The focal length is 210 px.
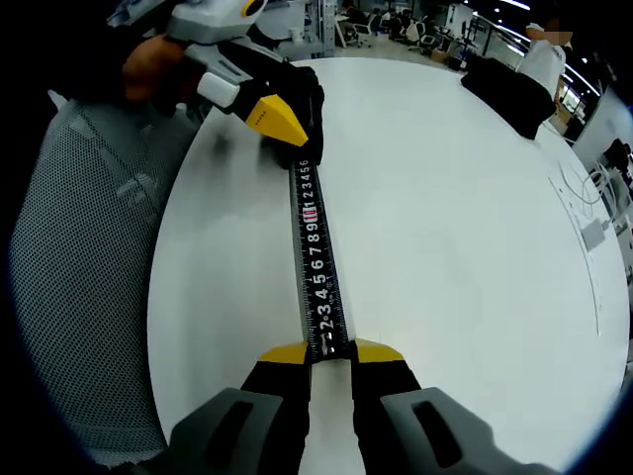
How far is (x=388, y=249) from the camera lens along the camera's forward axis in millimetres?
152

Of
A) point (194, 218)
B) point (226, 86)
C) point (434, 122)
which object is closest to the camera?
point (226, 86)

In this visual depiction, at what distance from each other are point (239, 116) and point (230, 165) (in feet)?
0.266

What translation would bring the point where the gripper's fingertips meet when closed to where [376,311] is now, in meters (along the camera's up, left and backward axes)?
(0.016, -0.031, -0.008)

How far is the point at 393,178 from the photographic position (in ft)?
0.597

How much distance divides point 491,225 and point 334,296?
167 millimetres

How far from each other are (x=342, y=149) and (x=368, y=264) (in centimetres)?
12.4

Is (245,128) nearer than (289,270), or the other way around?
(289,270)

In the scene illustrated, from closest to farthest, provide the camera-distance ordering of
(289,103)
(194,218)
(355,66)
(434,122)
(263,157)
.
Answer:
(289,103)
(194,218)
(263,157)
(434,122)
(355,66)

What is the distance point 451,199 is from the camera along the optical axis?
0.561 feet

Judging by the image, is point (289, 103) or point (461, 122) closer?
point (289, 103)

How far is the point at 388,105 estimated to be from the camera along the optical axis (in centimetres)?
24.7

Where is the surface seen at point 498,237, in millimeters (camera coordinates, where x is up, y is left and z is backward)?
(5, -168, -152)

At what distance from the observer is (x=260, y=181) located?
0.613 feet

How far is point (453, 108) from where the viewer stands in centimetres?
25.8

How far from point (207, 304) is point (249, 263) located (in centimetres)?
4.8

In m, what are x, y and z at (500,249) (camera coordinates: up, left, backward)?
(-0.006, -0.166, -0.147)

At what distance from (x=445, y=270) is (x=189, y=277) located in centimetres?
20.7

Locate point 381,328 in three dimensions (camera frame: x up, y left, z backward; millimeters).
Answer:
(-56, -37, -128)

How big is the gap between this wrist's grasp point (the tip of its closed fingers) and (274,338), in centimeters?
3.8

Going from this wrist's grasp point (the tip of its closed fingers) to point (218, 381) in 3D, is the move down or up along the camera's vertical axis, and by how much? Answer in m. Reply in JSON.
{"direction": "down", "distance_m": 0.038}

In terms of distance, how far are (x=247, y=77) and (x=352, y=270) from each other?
0.559 feet

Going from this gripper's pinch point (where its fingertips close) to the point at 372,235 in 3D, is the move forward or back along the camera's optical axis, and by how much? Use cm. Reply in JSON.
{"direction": "forward", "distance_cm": 3.2}

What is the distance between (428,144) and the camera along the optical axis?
20.6 centimetres

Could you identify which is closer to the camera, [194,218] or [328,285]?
[328,285]

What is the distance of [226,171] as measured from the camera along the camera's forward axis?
19.8 centimetres

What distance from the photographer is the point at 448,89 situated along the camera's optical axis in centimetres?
30.1
